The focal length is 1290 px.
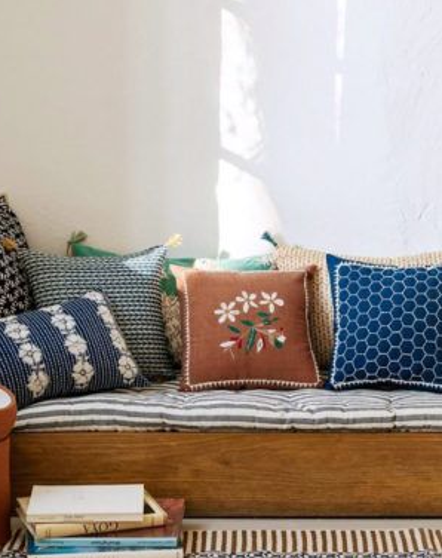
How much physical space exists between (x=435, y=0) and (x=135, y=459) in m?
2.06

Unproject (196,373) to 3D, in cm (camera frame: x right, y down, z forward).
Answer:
(-8, 31, 435)

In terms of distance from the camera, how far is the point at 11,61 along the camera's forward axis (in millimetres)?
4837

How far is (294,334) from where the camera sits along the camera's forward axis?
444 cm

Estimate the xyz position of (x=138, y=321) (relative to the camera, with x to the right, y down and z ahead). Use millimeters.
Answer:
(-287, 146, 4557)

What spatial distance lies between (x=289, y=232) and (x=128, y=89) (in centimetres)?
81

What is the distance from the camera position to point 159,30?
4.82m

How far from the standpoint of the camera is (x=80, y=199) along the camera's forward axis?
4.90m

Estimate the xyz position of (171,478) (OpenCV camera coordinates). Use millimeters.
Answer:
(-151, 608, 4025)

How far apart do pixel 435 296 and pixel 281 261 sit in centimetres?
62

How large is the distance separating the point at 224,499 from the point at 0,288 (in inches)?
42.8

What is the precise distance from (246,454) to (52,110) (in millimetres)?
1604

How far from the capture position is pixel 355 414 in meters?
4.03

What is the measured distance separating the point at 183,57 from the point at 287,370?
128 centimetres

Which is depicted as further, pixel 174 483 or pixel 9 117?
pixel 9 117

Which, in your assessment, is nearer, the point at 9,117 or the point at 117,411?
the point at 117,411

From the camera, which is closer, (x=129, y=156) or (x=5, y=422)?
(x=5, y=422)

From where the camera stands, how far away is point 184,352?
4.42 metres

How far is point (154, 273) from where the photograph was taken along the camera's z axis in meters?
4.66

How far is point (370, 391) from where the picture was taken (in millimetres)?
4337

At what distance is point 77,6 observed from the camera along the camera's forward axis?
481 cm
